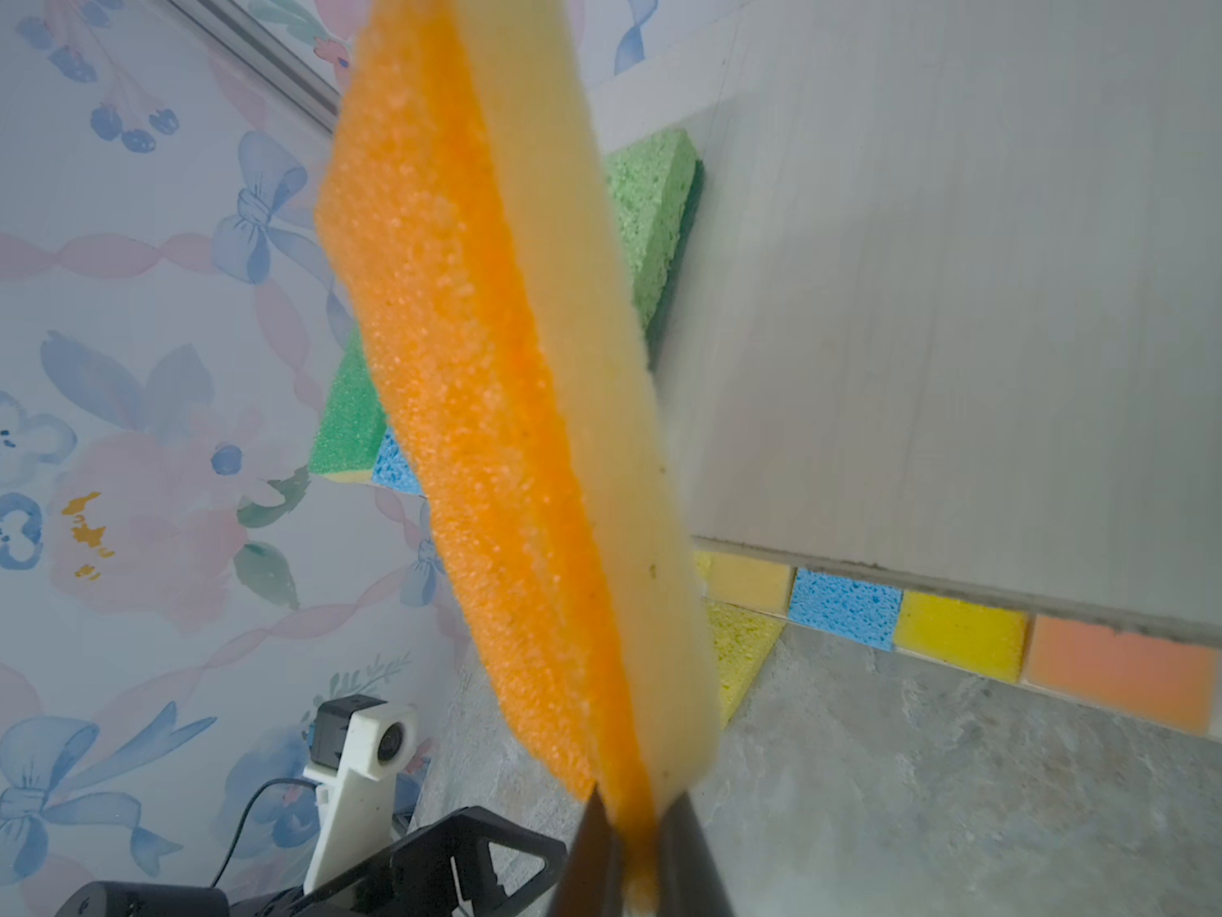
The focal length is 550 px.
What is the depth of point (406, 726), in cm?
31.7
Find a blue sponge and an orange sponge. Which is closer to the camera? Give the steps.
Blue sponge: at (847, 607), depth ≈ 38.8 cm
Orange sponge: at (464, 217), depth ≈ 6.3 cm
Depths: 6.3 < 38.8
Closer to the camera: orange sponge
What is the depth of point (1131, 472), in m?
0.102
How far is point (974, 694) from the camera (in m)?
0.393
